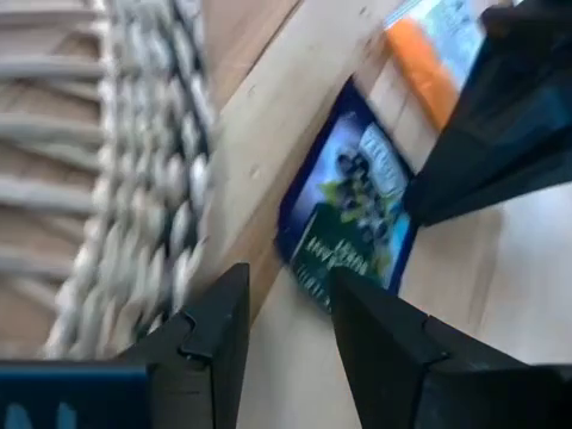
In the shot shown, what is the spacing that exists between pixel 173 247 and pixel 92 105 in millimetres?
42

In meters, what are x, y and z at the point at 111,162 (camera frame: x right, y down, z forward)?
(-0.044, -0.013, 0.095)

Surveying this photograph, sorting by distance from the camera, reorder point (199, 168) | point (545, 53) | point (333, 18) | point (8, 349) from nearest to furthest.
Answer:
point (8, 349)
point (199, 168)
point (545, 53)
point (333, 18)

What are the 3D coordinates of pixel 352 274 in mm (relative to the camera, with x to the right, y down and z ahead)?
(17, 16, 101)

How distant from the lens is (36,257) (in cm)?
8.3

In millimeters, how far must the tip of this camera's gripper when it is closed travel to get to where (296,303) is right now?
16

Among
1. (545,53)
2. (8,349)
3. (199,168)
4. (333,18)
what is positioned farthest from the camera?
(333,18)

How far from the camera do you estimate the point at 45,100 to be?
9.1 centimetres

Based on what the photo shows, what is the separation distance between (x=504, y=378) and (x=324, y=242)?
8.5cm

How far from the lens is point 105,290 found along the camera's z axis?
0.089 m

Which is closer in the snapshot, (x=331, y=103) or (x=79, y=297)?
(x=79, y=297)

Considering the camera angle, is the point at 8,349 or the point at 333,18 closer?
the point at 8,349

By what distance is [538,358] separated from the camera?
0.635 ft

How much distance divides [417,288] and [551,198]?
0.443ft

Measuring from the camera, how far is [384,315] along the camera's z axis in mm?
76

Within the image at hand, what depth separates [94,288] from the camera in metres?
0.088

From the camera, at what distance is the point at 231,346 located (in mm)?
71

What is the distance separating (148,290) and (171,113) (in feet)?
0.163

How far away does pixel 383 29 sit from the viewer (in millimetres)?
178

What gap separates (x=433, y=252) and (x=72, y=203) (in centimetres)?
13.8

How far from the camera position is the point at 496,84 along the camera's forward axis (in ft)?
0.457

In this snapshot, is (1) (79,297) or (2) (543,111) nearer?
(1) (79,297)

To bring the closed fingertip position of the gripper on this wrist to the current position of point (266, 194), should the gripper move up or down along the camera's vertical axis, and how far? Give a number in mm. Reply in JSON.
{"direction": "up", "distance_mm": 26}

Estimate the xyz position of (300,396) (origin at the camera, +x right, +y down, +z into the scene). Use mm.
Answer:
(4, 55, 117)

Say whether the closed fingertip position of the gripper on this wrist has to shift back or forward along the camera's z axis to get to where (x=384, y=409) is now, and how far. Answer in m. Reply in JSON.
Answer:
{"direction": "back", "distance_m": 0.036}

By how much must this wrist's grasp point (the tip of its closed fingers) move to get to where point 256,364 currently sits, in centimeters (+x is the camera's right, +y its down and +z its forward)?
(-1.2, 2.3, 0.1)

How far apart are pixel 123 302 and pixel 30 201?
3.1 centimetres
